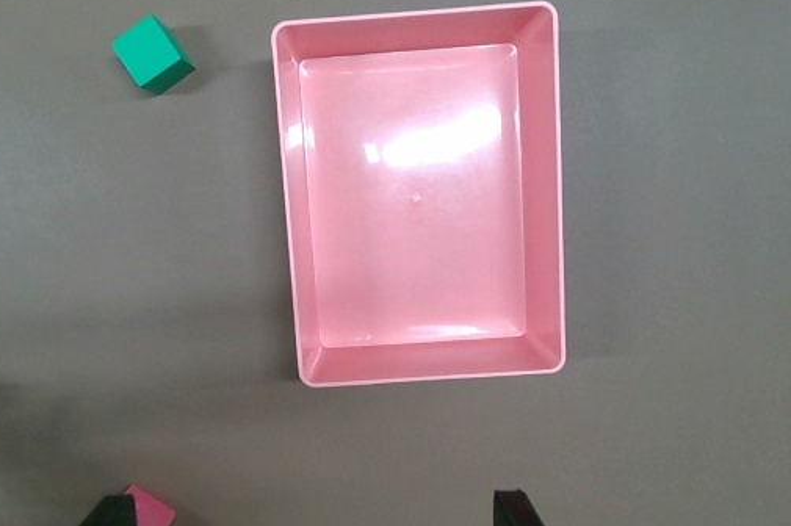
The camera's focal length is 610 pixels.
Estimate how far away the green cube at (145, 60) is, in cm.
57.8
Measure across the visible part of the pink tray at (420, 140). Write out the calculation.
Physical span ≈ 32.0 cm
Edge pixels: (413, 12), (438, 378)
Span in the image = √((438 - 413)² + (378 - 12)²) = 367 px
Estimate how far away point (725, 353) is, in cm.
63.2
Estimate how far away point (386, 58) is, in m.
0.598
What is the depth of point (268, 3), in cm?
59.6
